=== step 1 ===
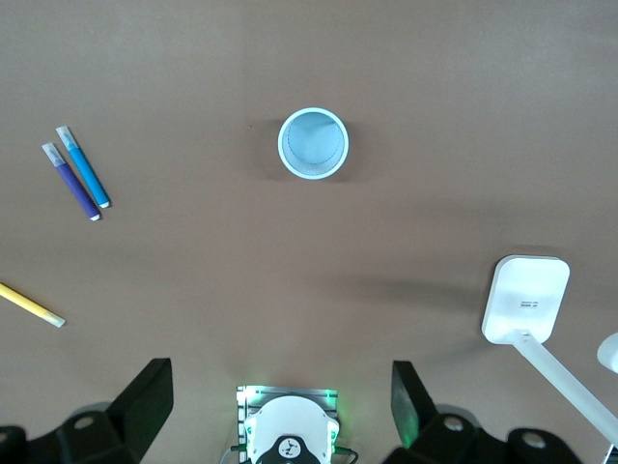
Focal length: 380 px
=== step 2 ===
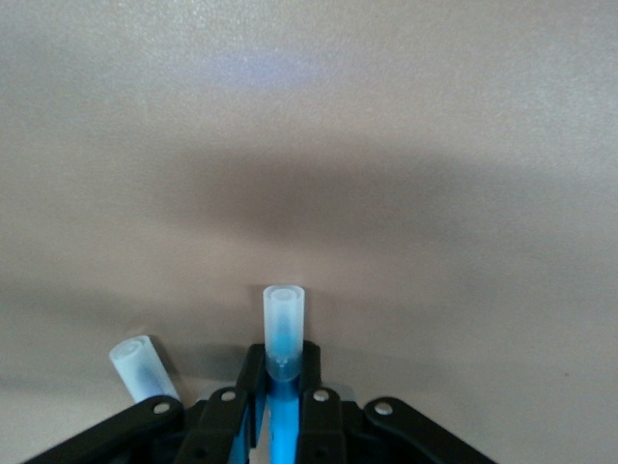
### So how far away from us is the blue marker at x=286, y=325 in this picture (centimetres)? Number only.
14.0

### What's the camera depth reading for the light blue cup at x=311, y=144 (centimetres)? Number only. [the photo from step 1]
56.7

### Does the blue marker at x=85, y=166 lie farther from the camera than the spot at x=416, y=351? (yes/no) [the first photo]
No

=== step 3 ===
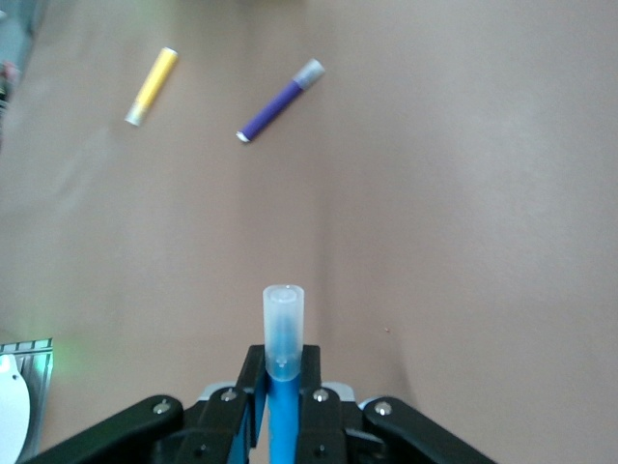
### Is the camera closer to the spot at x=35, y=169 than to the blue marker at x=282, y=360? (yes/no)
No

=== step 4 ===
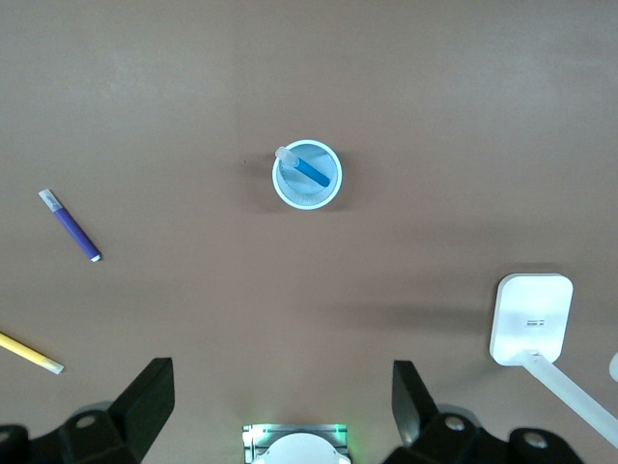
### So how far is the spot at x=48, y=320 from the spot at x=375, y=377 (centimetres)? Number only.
58.3

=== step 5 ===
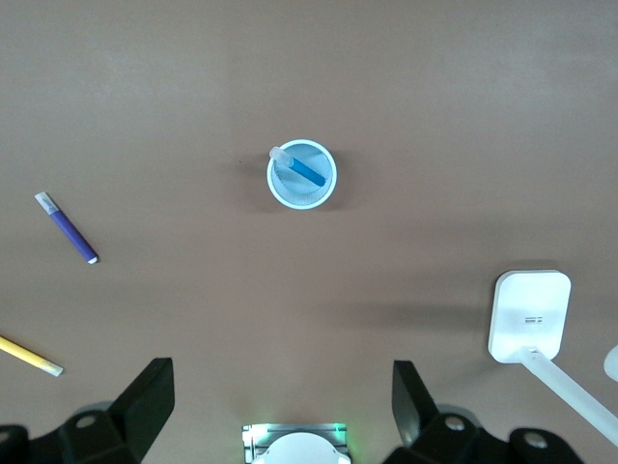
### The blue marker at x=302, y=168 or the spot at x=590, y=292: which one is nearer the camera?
blue marker at x=302, y=168

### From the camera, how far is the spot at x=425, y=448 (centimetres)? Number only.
9.4

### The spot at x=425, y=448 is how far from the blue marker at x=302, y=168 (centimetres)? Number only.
44.7

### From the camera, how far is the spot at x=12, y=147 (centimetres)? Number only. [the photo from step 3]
75.3

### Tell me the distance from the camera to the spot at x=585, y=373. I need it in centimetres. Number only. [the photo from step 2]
17.3

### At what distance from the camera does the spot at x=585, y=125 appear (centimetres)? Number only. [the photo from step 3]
31.1

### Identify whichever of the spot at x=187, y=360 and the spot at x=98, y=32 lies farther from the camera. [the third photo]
spot at x=98, y=32

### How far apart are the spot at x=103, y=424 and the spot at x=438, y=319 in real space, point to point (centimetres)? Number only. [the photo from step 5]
61.5

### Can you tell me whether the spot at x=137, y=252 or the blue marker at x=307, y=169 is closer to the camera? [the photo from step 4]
blue marker at x=307, y=169

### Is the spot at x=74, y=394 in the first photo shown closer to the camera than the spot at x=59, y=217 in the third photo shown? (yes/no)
No

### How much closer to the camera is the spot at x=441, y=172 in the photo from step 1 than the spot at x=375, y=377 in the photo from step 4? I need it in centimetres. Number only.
9.2

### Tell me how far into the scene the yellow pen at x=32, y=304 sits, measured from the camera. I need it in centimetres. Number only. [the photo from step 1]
66.6

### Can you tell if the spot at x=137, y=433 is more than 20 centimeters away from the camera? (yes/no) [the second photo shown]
No

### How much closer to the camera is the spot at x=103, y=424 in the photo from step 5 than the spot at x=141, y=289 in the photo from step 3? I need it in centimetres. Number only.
38.1

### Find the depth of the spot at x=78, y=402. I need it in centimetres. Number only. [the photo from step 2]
16.2

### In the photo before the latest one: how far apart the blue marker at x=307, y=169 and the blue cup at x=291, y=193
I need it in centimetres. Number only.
4.9

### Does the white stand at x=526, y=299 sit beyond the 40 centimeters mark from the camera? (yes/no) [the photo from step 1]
Yes

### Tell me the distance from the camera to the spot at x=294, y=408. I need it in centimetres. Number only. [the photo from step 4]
69.1

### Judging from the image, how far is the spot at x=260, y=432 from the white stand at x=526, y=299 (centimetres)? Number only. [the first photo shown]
52.9

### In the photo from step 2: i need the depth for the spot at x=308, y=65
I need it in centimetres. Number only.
12.2

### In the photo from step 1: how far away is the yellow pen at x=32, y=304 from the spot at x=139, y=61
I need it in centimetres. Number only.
47.3

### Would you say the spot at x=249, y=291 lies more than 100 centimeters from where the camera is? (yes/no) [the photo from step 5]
No

